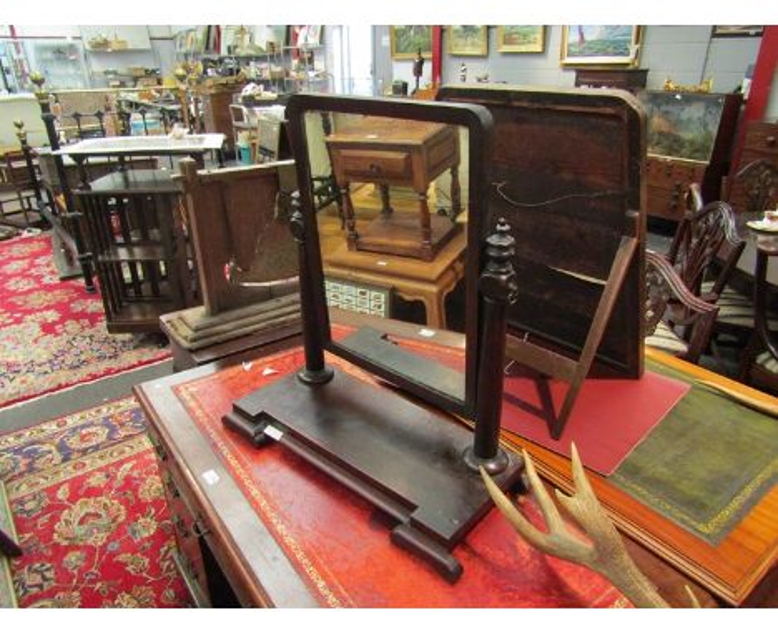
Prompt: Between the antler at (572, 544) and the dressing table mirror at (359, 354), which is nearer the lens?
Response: the antler

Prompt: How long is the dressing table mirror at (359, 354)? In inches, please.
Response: 25.5 inches

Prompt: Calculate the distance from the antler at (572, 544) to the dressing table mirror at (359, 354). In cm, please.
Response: 42.7 centimetres

